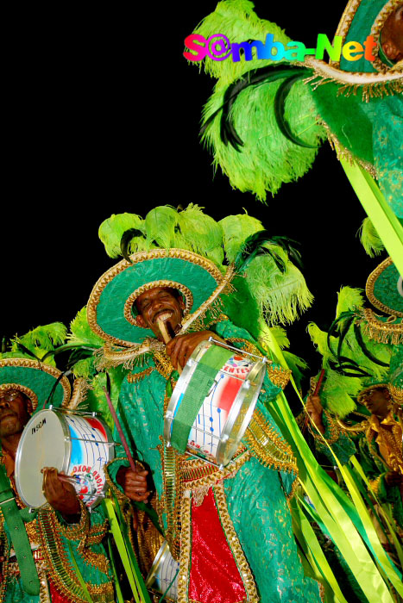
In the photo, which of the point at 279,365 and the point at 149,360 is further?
the point at 149,360

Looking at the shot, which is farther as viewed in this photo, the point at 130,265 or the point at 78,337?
the point at 78,337

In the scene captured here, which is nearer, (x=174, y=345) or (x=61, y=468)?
(x=174, y=345)

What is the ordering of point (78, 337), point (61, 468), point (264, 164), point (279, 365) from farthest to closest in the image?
point (78, 337), point (61, 468), point (279, 365), point (264, 164)

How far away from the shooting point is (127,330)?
2906mm

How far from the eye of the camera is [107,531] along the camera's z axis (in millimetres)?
2988

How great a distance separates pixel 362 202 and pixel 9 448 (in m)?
2.78

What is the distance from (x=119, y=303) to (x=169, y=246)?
0.45m

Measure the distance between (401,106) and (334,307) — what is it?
4.51 metres

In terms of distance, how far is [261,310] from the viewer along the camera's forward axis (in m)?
2.57

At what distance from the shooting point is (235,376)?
6.24 ft

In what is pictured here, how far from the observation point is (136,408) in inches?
108

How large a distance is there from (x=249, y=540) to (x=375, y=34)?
6.38 feet

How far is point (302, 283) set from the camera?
2510 millimetres

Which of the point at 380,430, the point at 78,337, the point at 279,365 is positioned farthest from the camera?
the point at 380,430

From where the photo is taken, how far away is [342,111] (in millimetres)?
1539

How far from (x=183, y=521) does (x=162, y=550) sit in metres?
0.81

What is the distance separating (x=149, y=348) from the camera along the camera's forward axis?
2.71 metres

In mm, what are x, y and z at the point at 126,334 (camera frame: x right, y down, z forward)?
(-459, 203, 2941)

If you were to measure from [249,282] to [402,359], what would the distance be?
5.78 feet

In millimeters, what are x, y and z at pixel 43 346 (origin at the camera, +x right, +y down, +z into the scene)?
(-1200, 344, 3660)

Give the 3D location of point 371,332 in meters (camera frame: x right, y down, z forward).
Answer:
(1.46, 0.26, 4.13)

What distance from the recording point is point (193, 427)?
192 cm
